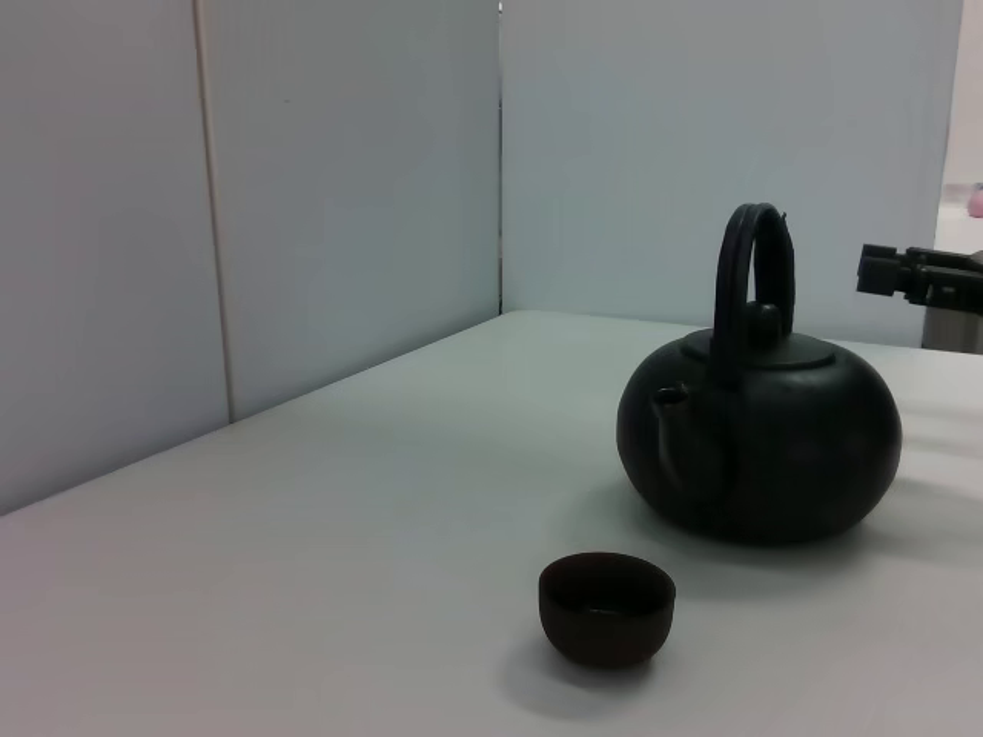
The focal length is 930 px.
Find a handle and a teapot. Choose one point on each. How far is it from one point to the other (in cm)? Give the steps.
Handle: at (756, 223), depth ≈ 43.2 cm
Teapot: at (759, 430), depth ≈ 41.2 cm
Difference in the image plane ≈ 9.4 cm
Depth difference = 43.2 − 41.2 = 2.0 cm
Distance = √(difference in the image plane² + depth difference²) = √(9.4² + 2.0²) = 9.6 cm
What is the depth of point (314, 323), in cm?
70.5
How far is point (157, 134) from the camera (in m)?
0.553
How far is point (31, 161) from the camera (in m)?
0.484
